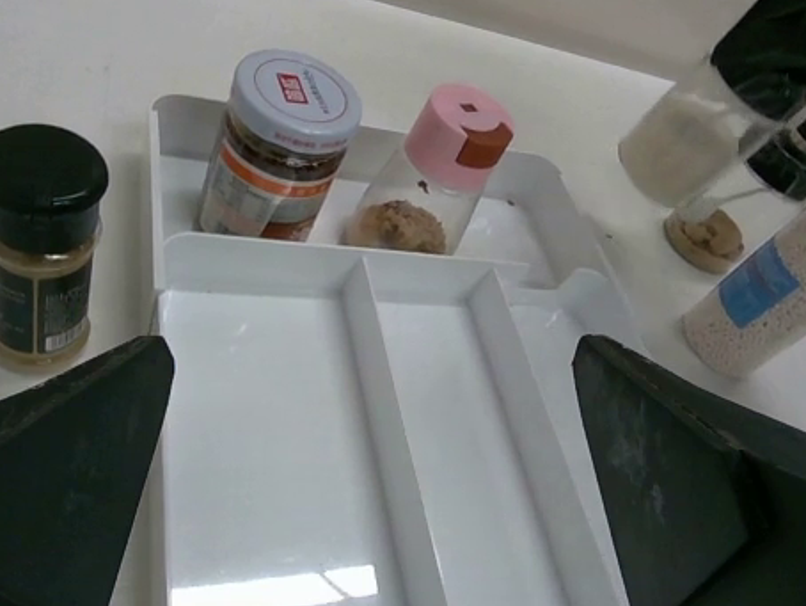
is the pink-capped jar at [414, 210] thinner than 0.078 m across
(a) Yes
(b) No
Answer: a
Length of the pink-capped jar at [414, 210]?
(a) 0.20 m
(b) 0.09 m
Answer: b
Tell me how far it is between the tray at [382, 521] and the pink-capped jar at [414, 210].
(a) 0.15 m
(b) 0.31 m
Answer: a
